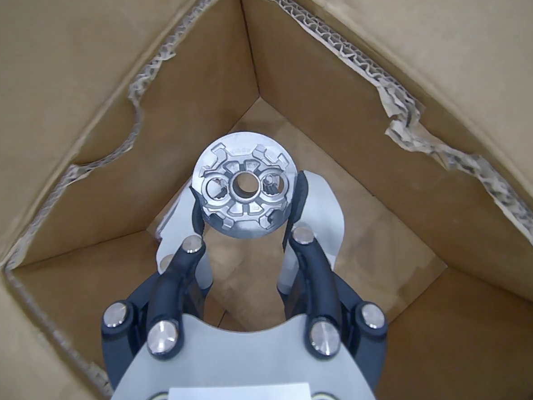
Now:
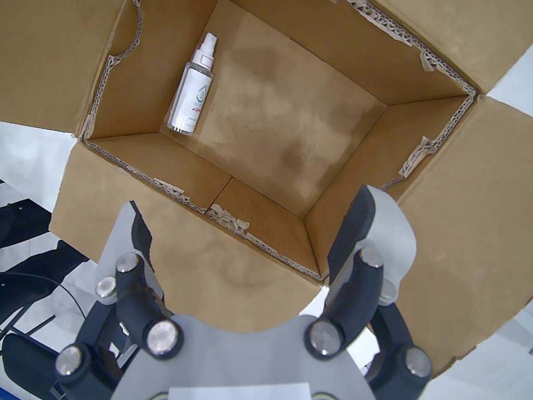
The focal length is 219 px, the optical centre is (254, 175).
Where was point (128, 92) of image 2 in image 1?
[100, 202]
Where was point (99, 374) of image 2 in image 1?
on the gripper
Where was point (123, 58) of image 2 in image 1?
[97, 168]
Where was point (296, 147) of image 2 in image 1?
hidden
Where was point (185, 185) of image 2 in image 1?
hidden
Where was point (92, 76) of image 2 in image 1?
[37, 189]
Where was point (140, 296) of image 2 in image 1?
on the gripper
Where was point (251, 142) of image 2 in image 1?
[259, 274]
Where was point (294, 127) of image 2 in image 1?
hidden
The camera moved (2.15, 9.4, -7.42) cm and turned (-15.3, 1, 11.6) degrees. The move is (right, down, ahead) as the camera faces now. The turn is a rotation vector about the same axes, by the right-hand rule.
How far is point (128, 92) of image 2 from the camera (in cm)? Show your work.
In image 1: (100, 202)
Lens distortion: small
Without the rotation = (100, 202) rotated by (15.3, -1, -11.6) degrees = (99, 174)
Shift in y = 174 - 92 = 82 px
Pixels from centre = 174 - 175 = -1 px
Depth = (focal length · move down - pixels from centre · move ahead) / shift = (219 · 9.4 - (-1) · (-7.42)) / 82 = (2058.6 - 7.42) / 82 = 2051.18 / 82 = 25.0 cm
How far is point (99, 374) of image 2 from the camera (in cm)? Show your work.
In image 1: it moves with the camera, so can't triangulate
Depth by eye ≈ 5.8 cm
